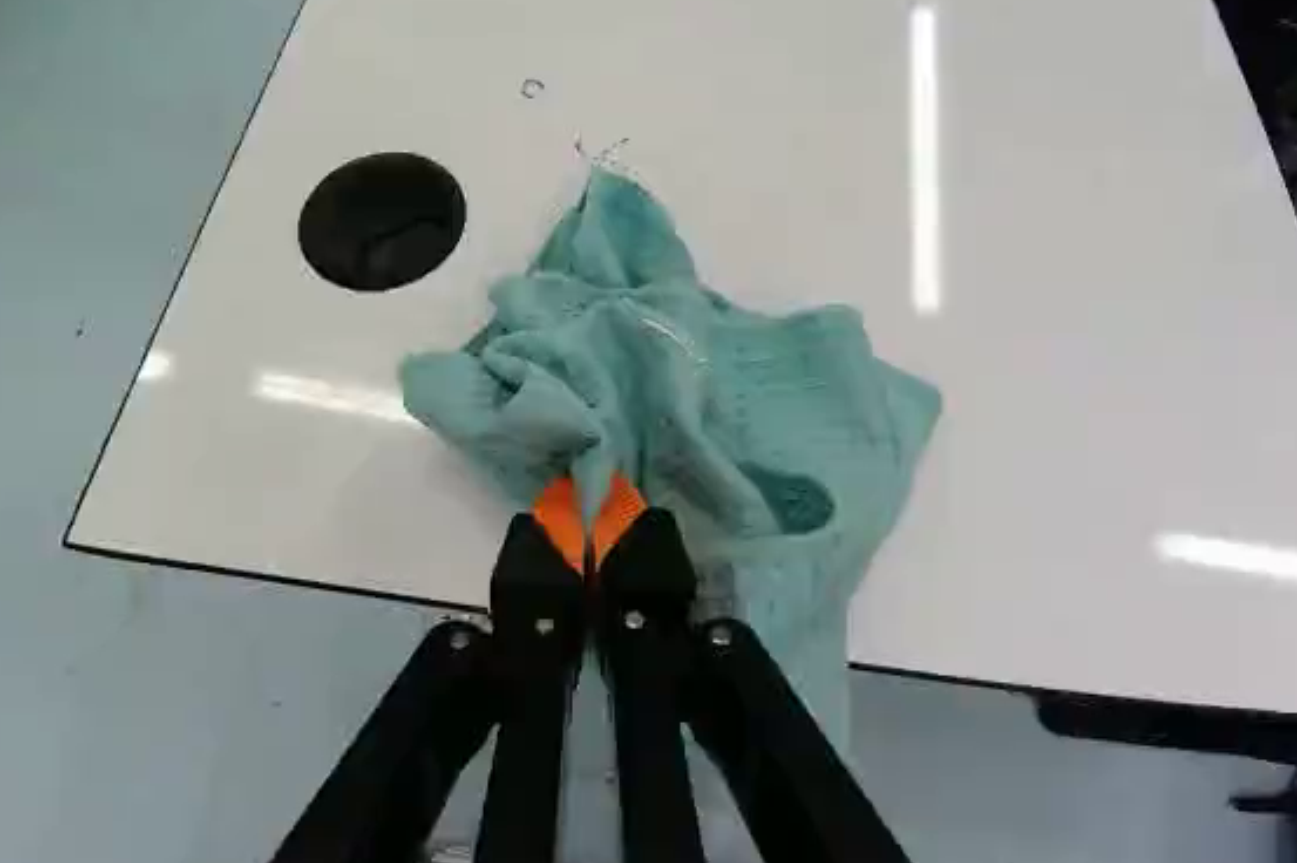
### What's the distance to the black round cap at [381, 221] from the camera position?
About 29.9 centimetres.

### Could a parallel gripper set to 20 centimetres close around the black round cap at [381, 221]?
Yes.

